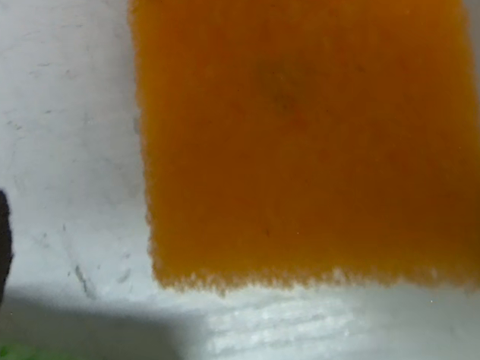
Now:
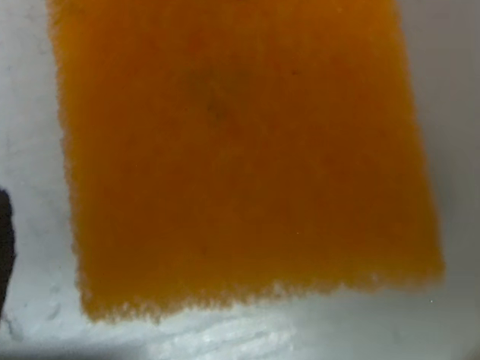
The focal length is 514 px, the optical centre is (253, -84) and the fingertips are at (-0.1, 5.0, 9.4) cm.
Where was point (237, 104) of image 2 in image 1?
[304, 95]
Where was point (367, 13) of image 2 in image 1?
[434, 15]
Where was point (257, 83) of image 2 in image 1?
[323, 76]
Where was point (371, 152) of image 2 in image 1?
[435, 150]
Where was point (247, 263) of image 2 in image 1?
[308, 248]
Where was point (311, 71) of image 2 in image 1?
[375, 69]
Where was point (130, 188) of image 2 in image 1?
[200, 166]
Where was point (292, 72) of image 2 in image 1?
[357, 69]
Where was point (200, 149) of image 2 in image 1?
[266, 136]
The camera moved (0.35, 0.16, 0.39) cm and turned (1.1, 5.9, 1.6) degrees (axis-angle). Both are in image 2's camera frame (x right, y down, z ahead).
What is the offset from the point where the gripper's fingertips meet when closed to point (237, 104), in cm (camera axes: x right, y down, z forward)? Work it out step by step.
Match in image 1: (304, 95)
Lens distortion: small
Without the rotation = (304, 95) rotated by (-1.1, -5.9, -1.6) degrees = (256, 104)
Disparity in x = 256 - 237 = 19 px
Pixels from centre = 256 - 253 = 3 px
Depth = (focal length × move right - pixels from centre × move ahead) / disparity = (514 × 0.35 - 3 × 0.39) / 19 = (179.9 - 1.17) / 19 = 178.73 / 19 = 9.4 cm
Right of the camera ≈ -0.3 cm
Down from the camera ≈ 3.2 cm
From the fingertips = (right, down, depth) - fingertips = (-0.3, 3.2, 9.4) - (-0.1, 5.0, 9.4) = (-0.2, -1.8, 0.0) cm
If I closed now, would that point be between the fingertips? maybe
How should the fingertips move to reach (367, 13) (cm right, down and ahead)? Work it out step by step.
Match in image 1: (434, 15)
Lens distortion: small
Without the rotation = (434, 15) rotated by (-1.1, -5.9, -1.6) degrees = (380, 18)
Disparity in x = 380 - 367 = 13 px
Pixels from centre = 380 - 253 = 127 px
Depth = (focal length × move right - pixels from centre × move ahead) / disparity = (514 × 0.35 - 127 × 0.39) / 13 = (179.9 - 49.53) / 13 = 130.37 / 13 = 10.0 cm
Right of the camera = (x - centre x) × depth / focal length = (367 - 253) × 10.0 / 514 = 2.2 cm
Down from the camera = (y - centre y) × depth / focal length = (13 - (-84)) × 10.0 / 514 = 1.9 cm
From the fingertips = (right, down, depth) - fingertips = (2.2, 1.9, 10.0) - (-0.1, 5.0, 9.4) = (2.3, -3.1, 0.6) cm
If I closed now, would that point be between the fingertips? no
